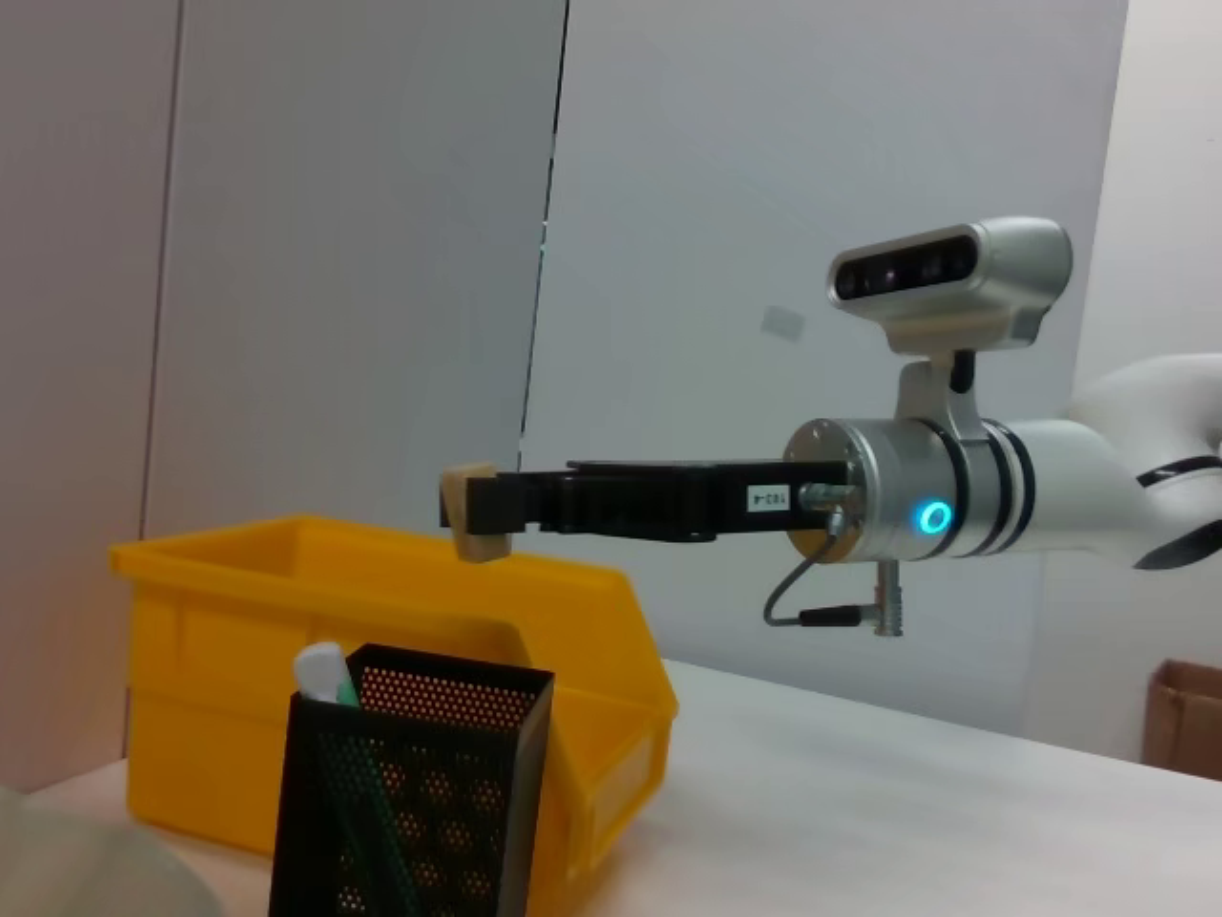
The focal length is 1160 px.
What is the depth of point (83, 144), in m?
0.51
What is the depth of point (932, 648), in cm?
84.4
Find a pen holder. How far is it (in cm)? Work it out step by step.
Pixel: (409, 788)
Edges: (284, 776), (536, 804)
Size in pixels = √((536 - 284)² + (804 - 776)²) = 254 px
Physical size ≈ 8.5 cm
Depth = focal length × physical size / size in pixels = 1160 × 8.5 / 254 = 38.8 cm
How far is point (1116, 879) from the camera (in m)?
0.57
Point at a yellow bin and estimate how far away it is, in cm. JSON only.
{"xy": [231, 600], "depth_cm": 47.2}
